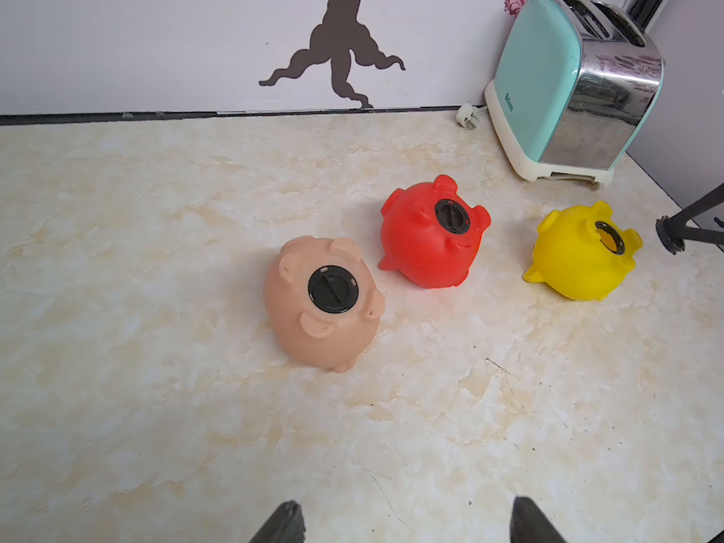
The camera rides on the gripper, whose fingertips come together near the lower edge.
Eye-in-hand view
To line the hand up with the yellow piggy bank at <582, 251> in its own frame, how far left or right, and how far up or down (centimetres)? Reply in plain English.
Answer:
To center the yellow piggy bank at <582, 251> on the tool axis, the gripper moves 20.5 centimetres to the right and 4.2 centimetres down.
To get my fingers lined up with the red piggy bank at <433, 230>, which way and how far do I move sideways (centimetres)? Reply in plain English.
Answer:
The side offset from the fingertips to the red piggy bank at <433, 230> works out to 3.1 centimetres to the right.
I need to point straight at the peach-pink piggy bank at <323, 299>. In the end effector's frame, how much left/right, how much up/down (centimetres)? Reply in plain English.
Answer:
The alignment correction needed for the peach-pink piggy bank at <323, 299> in the gripper's frame is 6.8 centimetres to the left and 4.3 centimetres down.
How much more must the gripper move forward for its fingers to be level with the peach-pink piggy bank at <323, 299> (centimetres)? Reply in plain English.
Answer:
In the pointing direction, the distance still to close between the jaws and the peach-pink piggy bank at <323, 299> is 22.3 centimetres.
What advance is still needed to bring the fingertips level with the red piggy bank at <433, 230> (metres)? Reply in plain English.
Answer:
The approach-axis offset between the TCP and the red piggy bank at <433, 230> is 0.315 metres.
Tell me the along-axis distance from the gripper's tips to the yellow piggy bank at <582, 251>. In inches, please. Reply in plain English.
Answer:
Along the tool axis, the yellow piggy bank at <582, 251> sits beyond the tool tip by 13.6 inches.
